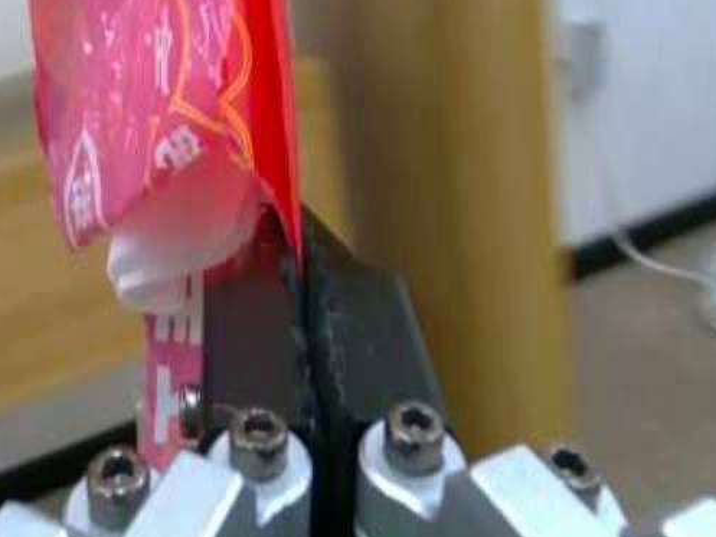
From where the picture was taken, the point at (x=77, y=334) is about 30 cm away.
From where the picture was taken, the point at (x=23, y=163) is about 28 cm away.
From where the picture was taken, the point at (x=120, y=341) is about 31 cm away.
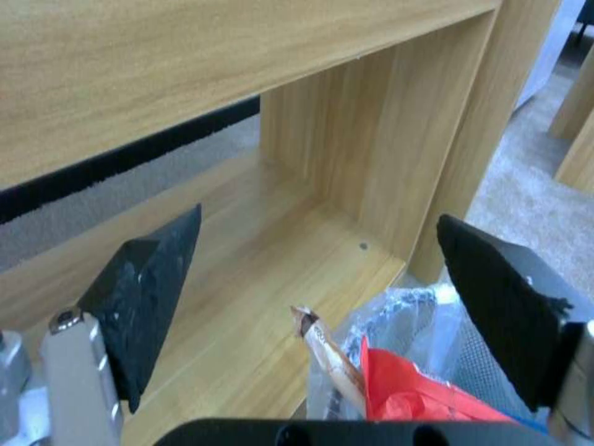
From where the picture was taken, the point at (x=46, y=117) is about 8 cm away.
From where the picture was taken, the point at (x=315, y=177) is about 62 cm away.
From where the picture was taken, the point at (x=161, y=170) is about 76 cm away.
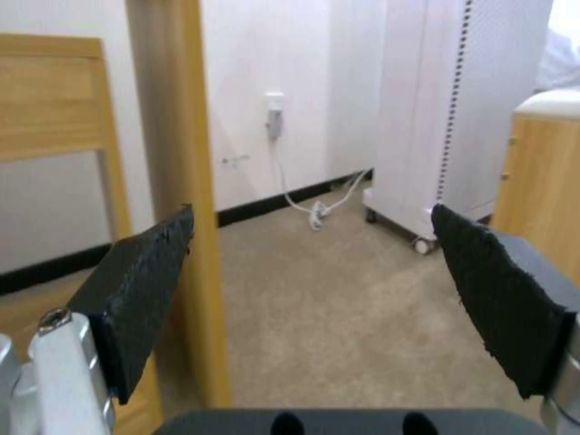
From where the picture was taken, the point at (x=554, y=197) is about 61 cm away.
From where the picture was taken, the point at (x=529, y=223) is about 65 cm away.
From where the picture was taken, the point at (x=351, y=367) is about 64 cm away.
